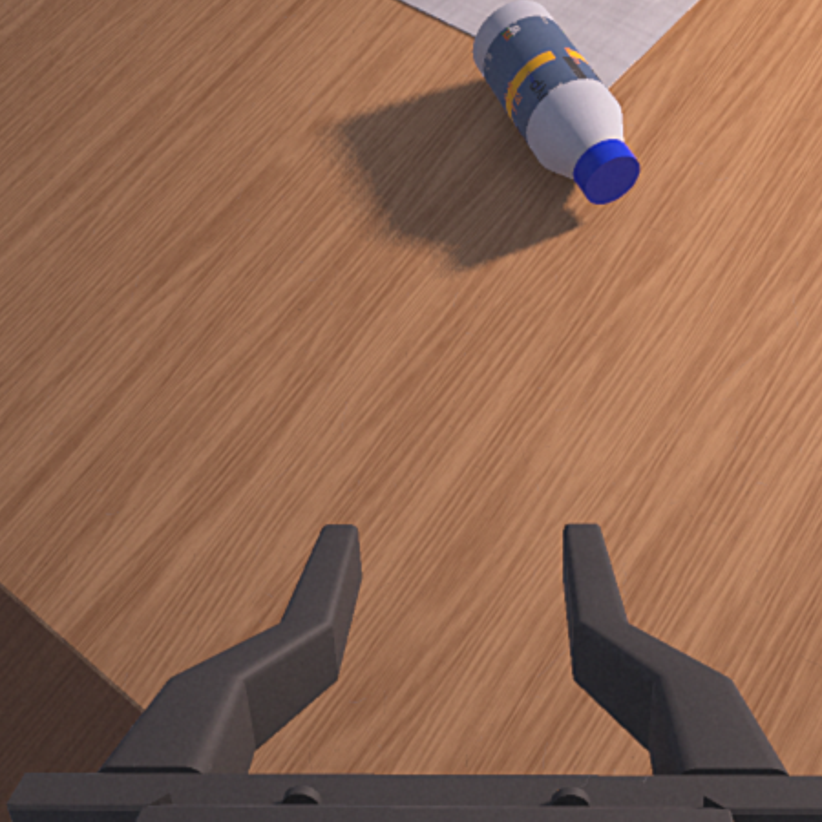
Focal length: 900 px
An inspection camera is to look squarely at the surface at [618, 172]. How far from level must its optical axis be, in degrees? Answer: ~0 deg
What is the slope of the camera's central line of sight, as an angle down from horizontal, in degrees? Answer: ~59 deg
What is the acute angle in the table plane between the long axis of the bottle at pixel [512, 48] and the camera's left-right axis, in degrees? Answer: ~69 deg
